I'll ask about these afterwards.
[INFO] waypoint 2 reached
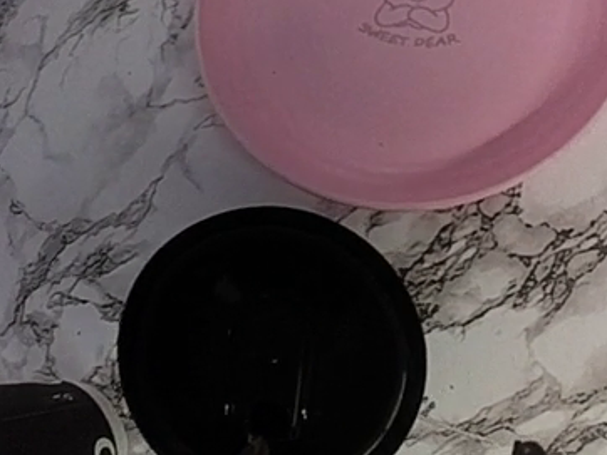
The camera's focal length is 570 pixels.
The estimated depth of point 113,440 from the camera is 27 cm.
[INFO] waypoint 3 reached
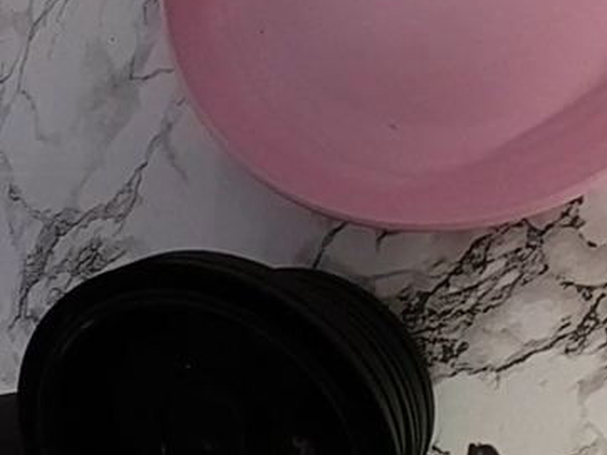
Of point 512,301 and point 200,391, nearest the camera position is point 200,391.
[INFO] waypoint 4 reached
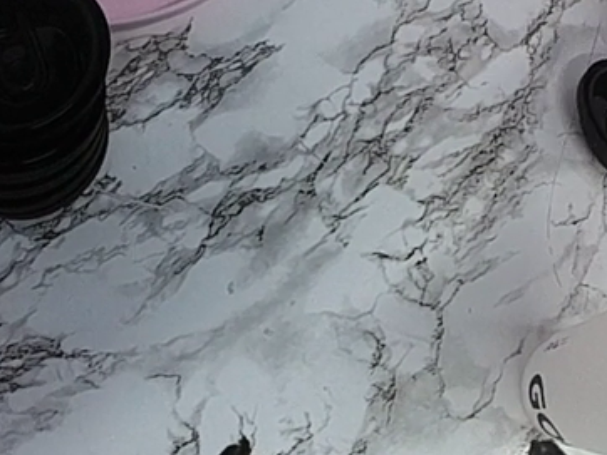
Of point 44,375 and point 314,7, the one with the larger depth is point 314,7.
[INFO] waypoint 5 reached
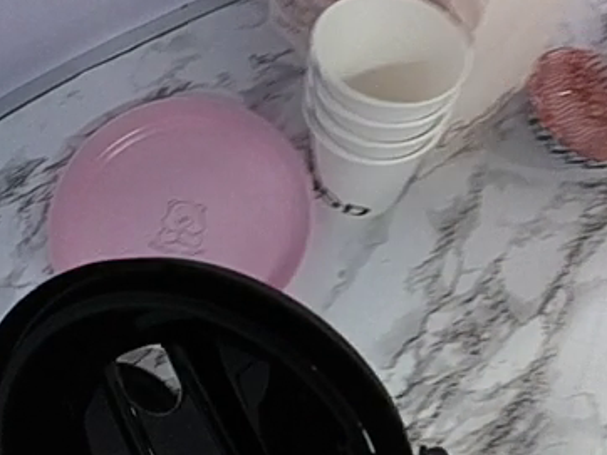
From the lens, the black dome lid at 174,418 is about 11 cm away.
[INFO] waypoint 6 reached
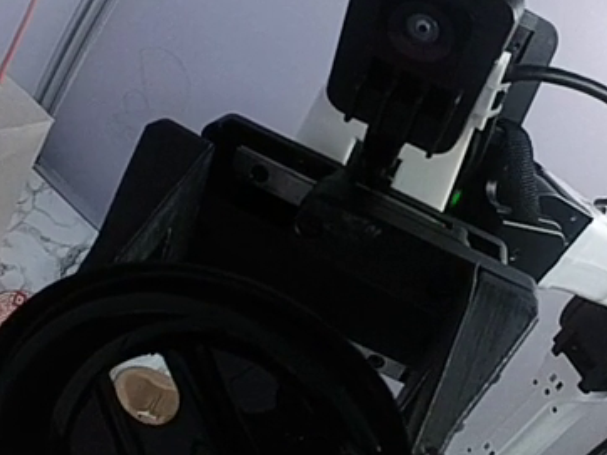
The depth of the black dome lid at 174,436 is 11 cm.
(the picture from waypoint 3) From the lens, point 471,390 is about 17 cm away.
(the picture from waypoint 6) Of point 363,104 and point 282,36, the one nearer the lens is point 363,104.
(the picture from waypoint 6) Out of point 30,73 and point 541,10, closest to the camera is point 541,10.
